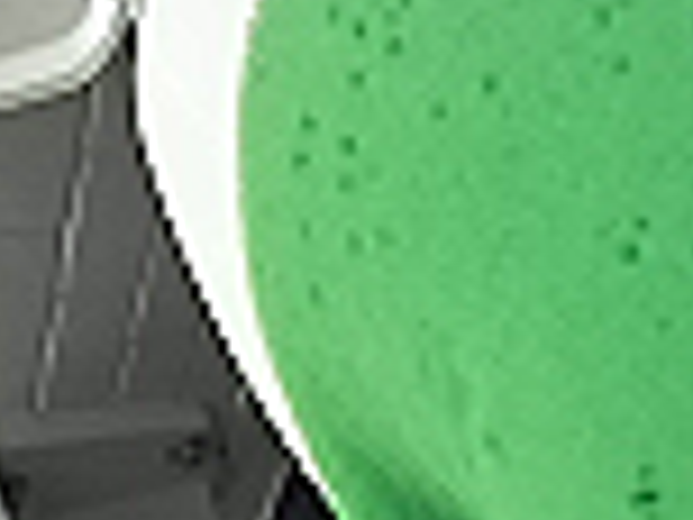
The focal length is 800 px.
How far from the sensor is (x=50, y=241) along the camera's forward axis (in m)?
0.78

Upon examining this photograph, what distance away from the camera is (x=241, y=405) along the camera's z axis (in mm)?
1059

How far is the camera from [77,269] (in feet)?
2.66

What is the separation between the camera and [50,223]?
767 mm

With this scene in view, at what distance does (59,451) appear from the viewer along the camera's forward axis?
908 mm

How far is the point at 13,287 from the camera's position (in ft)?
2.60

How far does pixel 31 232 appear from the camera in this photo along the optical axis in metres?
0.76

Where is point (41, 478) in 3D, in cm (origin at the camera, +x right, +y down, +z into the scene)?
(-31.8, 23.3, 91.6)

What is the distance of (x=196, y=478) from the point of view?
1.05m

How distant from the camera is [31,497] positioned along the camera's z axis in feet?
3.05
